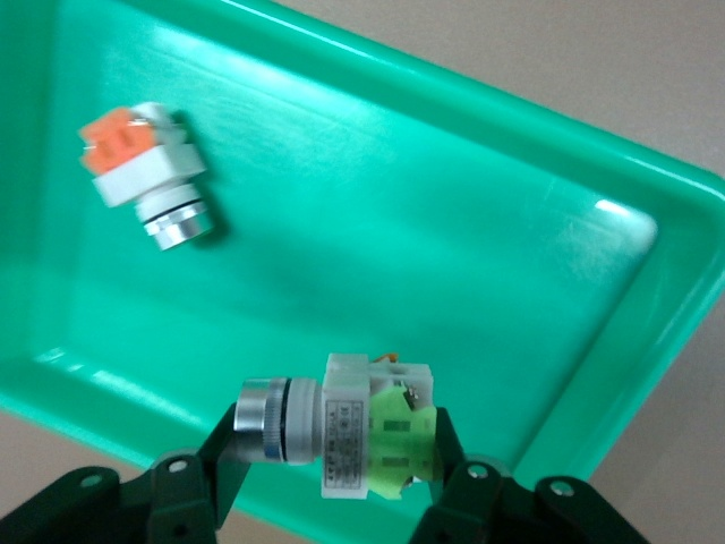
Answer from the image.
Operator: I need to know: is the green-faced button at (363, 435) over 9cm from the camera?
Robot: yes
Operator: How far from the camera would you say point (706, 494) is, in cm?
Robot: approximately 23.6cm
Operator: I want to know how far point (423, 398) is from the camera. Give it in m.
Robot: approximately 0.130m
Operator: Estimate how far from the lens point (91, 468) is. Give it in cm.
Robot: approximately 10.7cm
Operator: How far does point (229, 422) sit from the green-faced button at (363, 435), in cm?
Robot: approximately 4.5cm
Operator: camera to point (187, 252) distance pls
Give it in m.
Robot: approximately 0.233m
